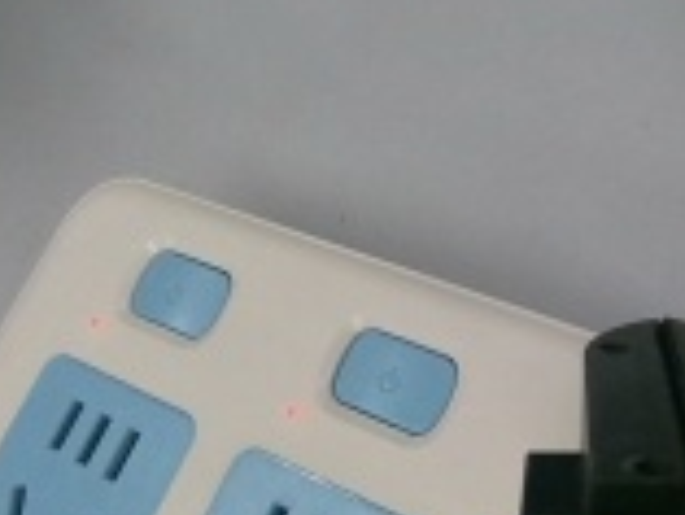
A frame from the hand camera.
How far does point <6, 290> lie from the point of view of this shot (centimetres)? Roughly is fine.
22 cm
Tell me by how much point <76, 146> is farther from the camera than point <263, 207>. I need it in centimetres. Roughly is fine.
4 cm
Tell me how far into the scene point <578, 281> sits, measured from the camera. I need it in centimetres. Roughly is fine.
15 cm
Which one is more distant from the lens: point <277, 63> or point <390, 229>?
point <277, 63>
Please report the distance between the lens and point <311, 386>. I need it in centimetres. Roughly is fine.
14 cm
